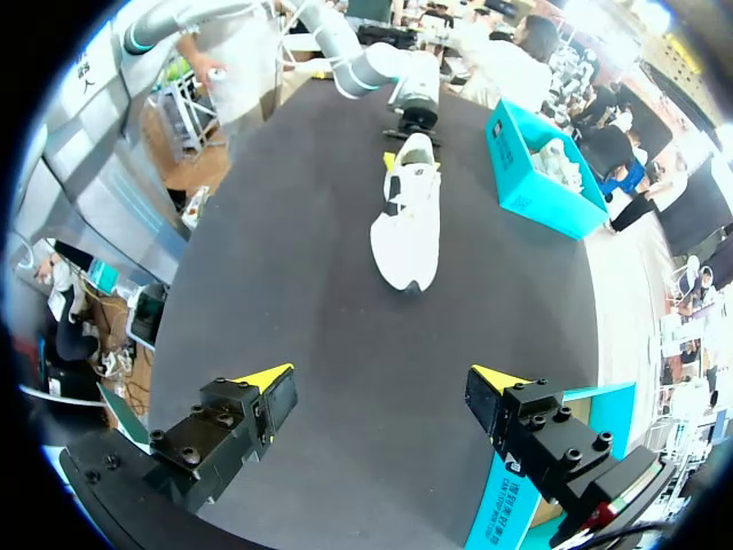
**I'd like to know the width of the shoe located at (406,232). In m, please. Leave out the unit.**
0.091

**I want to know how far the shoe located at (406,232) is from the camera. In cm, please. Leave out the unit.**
35.2

